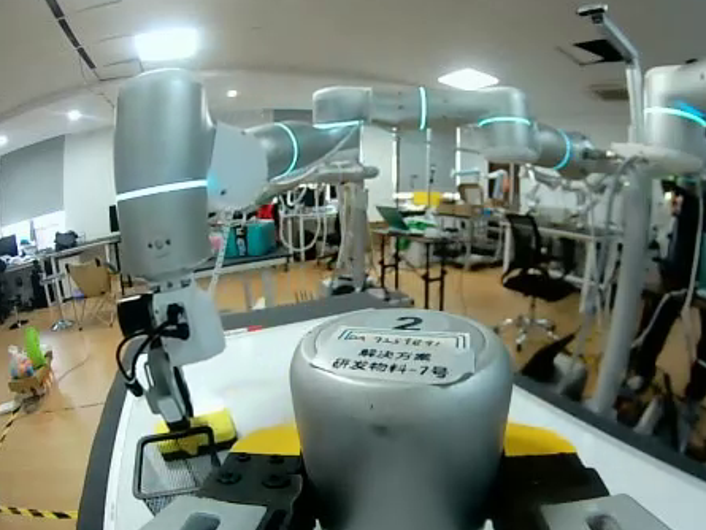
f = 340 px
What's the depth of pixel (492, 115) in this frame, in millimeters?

Its depth is about 658 mm.

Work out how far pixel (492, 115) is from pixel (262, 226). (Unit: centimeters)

I get 130.2 cm.

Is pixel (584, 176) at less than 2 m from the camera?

Yes

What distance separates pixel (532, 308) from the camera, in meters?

Approximately 2.211 m.

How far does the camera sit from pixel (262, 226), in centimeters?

Depth: 169.6 cm.

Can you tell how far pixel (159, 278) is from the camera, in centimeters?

Its depth is about 27.9 cm.

